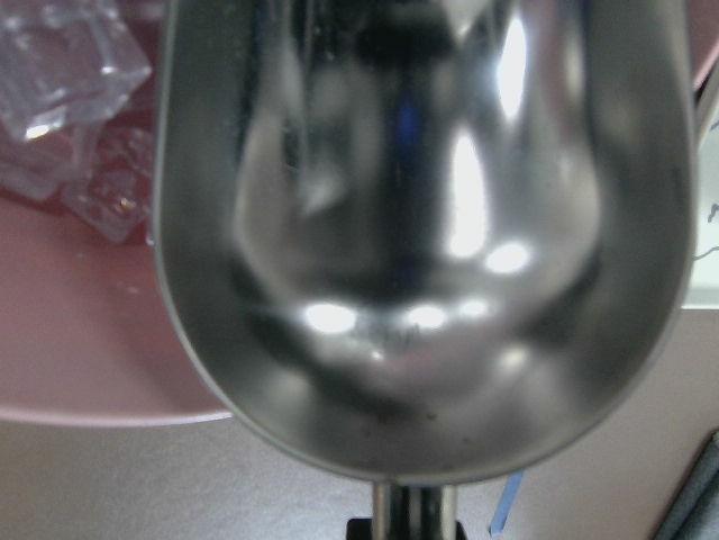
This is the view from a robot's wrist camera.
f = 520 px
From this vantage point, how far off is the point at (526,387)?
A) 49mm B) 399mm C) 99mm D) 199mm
C
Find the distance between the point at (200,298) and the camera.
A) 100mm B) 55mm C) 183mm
A
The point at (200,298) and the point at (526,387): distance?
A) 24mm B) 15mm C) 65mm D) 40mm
C
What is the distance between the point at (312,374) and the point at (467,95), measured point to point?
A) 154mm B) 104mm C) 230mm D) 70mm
D
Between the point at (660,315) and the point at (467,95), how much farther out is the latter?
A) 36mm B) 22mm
B
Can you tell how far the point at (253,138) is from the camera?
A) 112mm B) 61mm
A
